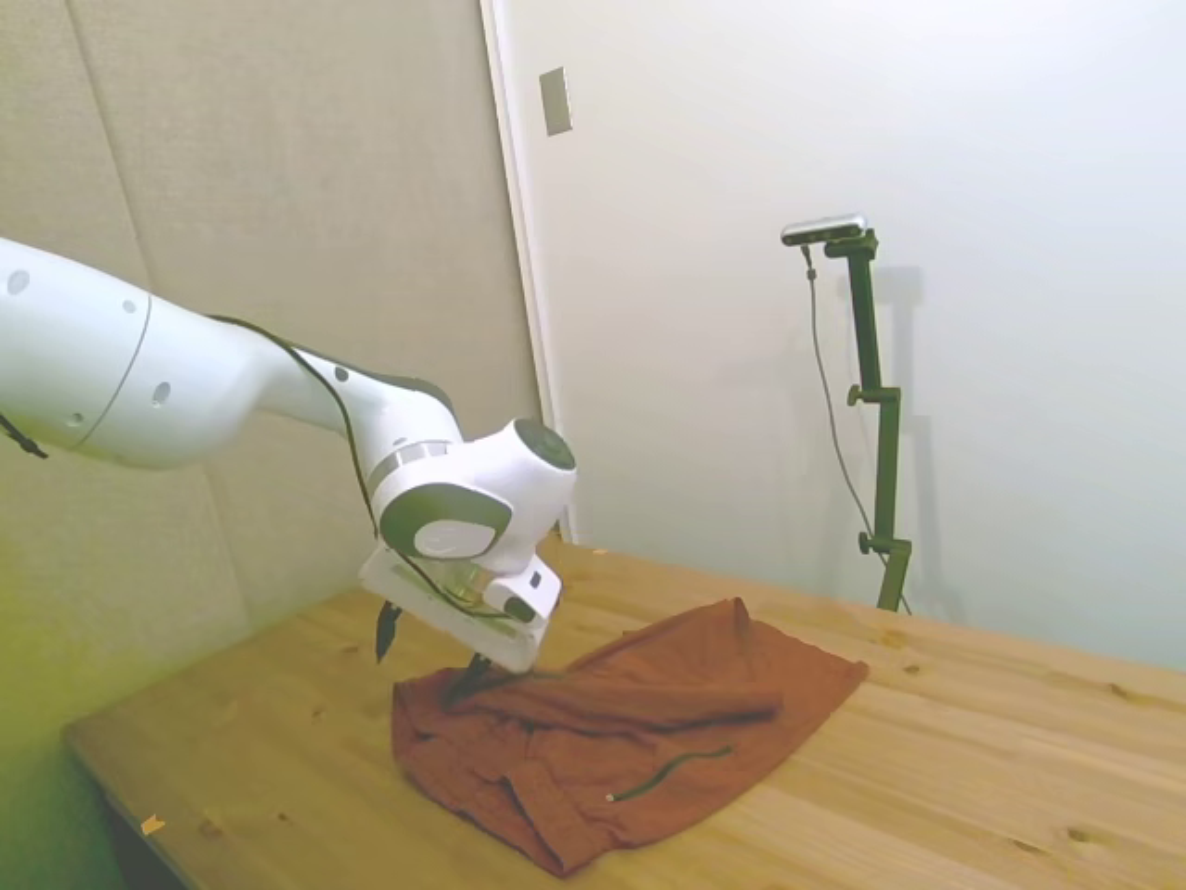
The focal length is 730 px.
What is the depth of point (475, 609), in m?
0.74
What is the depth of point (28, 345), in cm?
39.1
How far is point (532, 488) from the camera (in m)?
0.63
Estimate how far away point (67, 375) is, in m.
0.40
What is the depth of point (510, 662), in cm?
75.1
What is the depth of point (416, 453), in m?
0.61
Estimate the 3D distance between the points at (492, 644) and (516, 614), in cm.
6.4
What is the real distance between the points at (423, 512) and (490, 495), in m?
0.06
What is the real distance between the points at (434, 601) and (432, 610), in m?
0.01
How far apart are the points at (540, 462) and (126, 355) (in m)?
0.31
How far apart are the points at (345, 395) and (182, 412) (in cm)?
18.8
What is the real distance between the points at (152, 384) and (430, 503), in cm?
21.8
